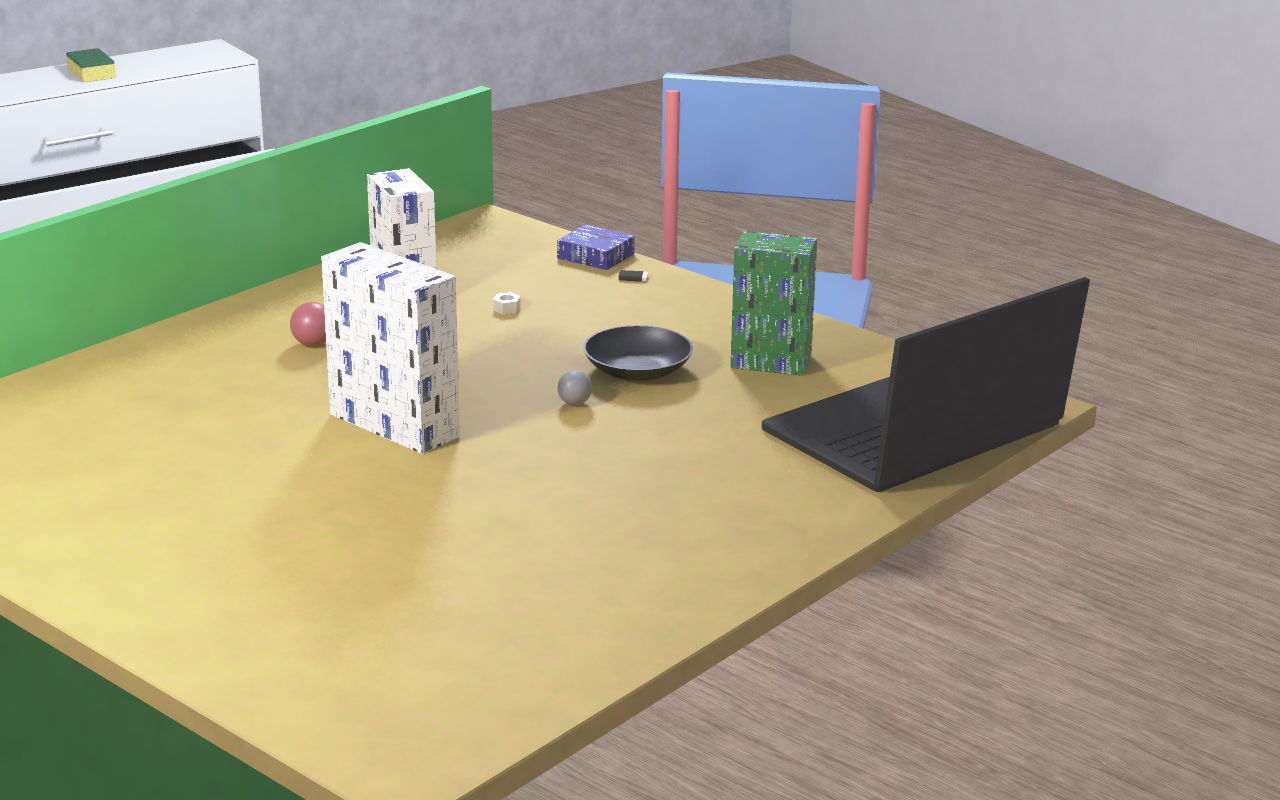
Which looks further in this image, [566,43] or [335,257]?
[566,43]

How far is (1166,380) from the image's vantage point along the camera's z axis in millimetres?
4964

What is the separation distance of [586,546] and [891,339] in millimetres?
675

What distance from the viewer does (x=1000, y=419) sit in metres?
2.497

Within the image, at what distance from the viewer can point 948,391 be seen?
241.1 centimetres

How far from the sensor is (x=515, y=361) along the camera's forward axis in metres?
2.727

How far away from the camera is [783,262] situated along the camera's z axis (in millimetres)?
2639

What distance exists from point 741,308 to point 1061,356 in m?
0.404

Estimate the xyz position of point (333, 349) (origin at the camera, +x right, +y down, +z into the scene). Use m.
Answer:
(-0.360, -0.059, 2.536)

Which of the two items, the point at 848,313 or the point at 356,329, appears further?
the point at 848,313

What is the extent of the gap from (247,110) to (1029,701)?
1979mm

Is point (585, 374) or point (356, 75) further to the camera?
point (356, 75)

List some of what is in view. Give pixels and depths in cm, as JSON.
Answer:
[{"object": "nut", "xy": [506, 303], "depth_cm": 285.6}]

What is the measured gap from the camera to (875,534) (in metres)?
2.330

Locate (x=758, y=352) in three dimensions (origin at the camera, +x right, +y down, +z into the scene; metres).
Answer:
(0.148, -0.059, 2.697)

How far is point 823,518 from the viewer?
236.1 centimetres

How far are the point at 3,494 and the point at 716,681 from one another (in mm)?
1685

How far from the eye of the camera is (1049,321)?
2471mm
